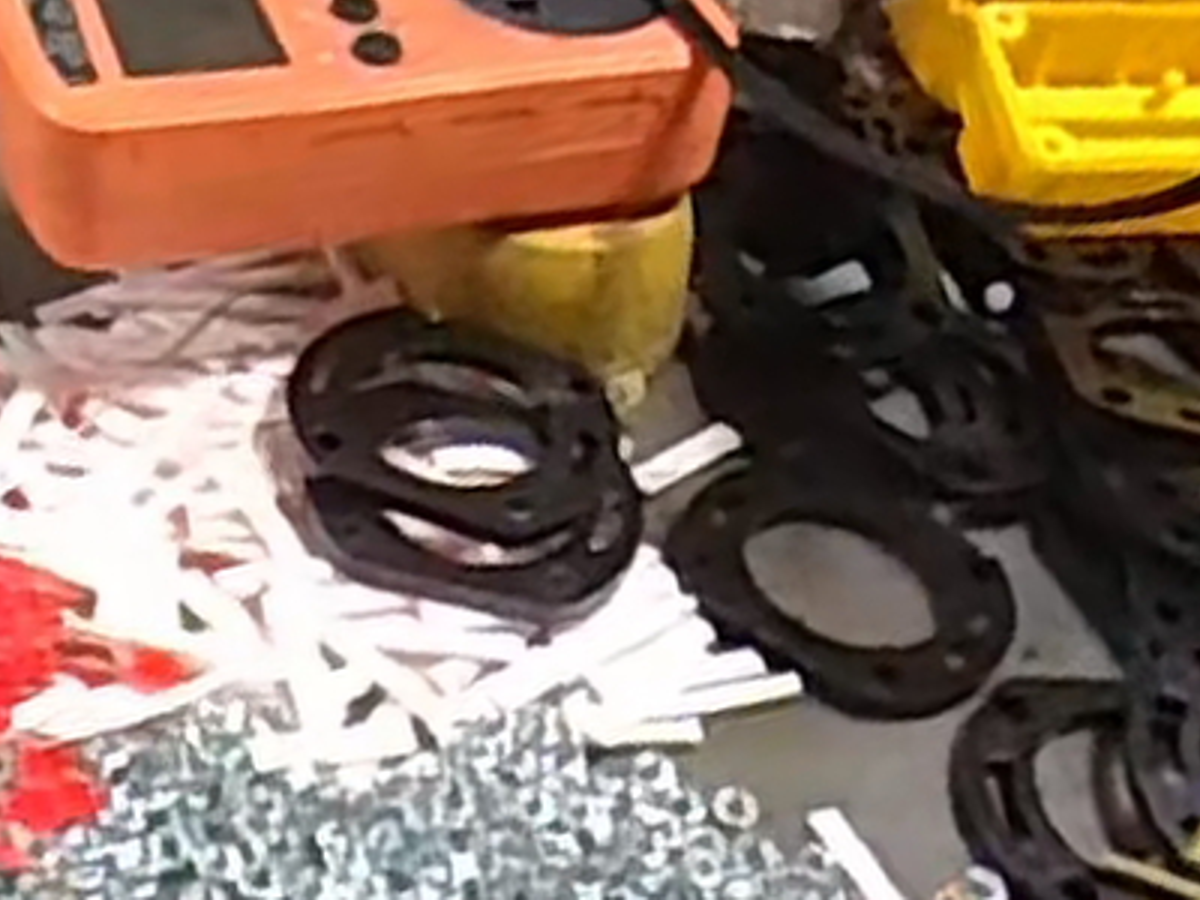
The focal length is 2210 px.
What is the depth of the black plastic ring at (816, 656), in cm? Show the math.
Edge pixels: (703, 487), (986, 684)
True size ≈ 6.0 cm
Size in pixels = √((986 - 703)² + (684 - 487)²) = 345 px
Distance from the camera = focal length · true size / size in pixels = 2210 · 6.0 / 345 = 38.4 cm
